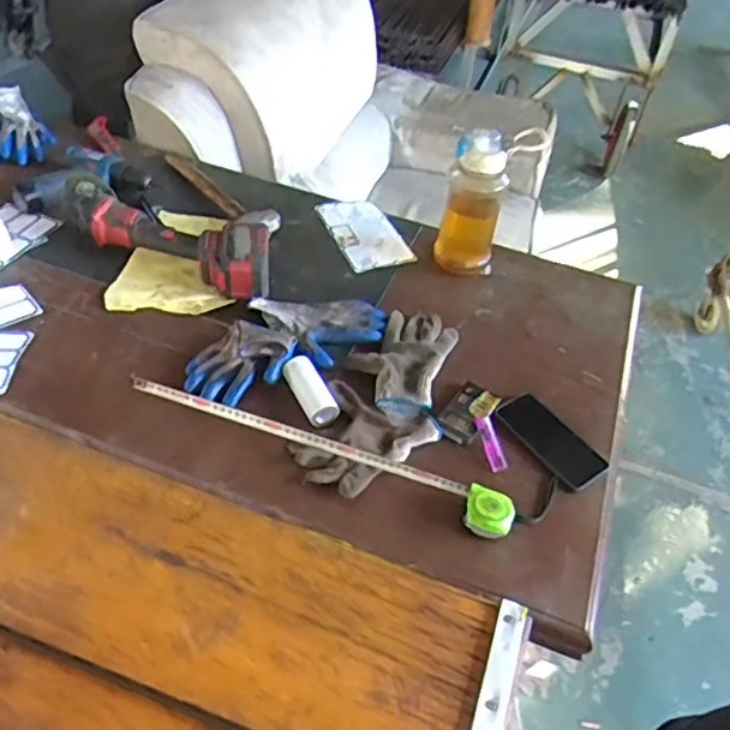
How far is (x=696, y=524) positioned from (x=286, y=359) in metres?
1.329

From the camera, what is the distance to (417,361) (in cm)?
97.3

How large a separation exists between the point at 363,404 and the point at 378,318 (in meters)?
0.168

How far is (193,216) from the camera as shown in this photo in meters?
1.202

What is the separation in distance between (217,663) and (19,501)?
31.1 centimetres

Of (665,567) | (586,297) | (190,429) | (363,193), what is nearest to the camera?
(190,429)

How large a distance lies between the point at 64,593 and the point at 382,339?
1.730 feet

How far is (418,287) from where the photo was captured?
118.2 centimetres

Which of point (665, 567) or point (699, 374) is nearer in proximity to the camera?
point (665, 567)

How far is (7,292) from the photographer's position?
103.9 cm

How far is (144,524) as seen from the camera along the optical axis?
80.3 cm

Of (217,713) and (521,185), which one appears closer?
(217,713)

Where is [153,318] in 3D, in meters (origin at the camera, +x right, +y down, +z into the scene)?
(-0.321, -0.070, 1.049)

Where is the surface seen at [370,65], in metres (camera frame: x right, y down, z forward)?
(0.016, -0.882, 2.036)

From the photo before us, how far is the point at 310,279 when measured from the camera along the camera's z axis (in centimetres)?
113.4

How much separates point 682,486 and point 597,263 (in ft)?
2.933

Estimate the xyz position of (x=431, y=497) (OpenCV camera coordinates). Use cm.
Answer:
(8.2, 16.3, 84.7)

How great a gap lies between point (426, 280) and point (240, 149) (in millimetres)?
593

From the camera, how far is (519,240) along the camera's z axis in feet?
6.636

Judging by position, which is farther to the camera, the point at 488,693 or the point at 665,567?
the point at 665,567

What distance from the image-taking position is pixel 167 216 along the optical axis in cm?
120.9

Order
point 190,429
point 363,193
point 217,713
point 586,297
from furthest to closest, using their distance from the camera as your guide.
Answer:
1. point 363,193
2. point 586,297
3. point 190,429
4. point 217,713

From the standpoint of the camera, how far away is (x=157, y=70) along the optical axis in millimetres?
1448
